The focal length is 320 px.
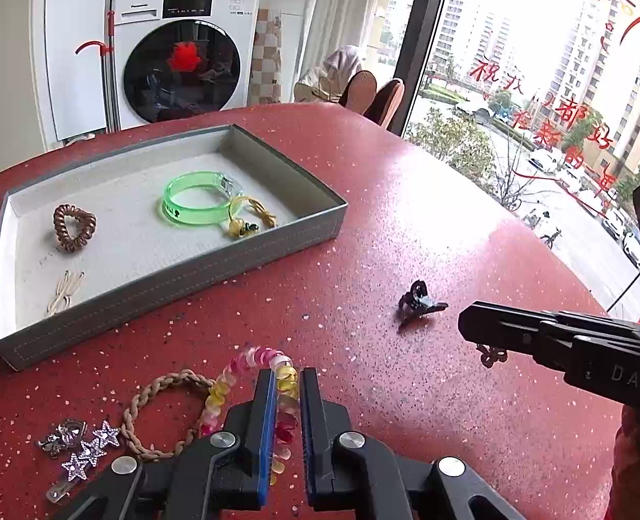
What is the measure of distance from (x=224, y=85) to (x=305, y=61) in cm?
36.7

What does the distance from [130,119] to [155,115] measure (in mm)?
105

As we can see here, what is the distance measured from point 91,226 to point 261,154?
20.0cm

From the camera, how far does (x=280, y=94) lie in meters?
1.467

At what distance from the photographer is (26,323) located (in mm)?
155

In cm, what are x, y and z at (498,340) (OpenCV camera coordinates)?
(8.8, 3.6, 13.5)

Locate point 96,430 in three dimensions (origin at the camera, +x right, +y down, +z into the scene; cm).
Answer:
(-12.5, 9.3, 12.7)

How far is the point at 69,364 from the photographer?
14.9 cm

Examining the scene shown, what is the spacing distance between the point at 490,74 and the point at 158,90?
126.9 cm

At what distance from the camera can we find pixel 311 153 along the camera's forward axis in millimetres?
426

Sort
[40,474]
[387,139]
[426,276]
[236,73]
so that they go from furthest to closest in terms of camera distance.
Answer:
[236,73], [387,139], [426,276], [40,474]

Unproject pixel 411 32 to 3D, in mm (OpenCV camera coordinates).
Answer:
(391, -926, 1019)

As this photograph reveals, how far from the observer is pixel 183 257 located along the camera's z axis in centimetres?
23.3

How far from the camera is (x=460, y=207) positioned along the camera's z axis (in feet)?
1.343

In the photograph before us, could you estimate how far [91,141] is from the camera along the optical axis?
0.375m

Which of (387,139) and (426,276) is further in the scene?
(387,139)

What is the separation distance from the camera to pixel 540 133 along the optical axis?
0.868m

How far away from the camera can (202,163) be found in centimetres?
35.0

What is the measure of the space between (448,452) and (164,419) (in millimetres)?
175

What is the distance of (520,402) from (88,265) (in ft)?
1.194

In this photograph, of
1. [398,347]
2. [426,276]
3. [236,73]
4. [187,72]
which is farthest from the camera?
[236,73]

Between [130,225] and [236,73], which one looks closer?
[130,225]

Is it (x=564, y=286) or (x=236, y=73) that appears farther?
(x=236, y=73)
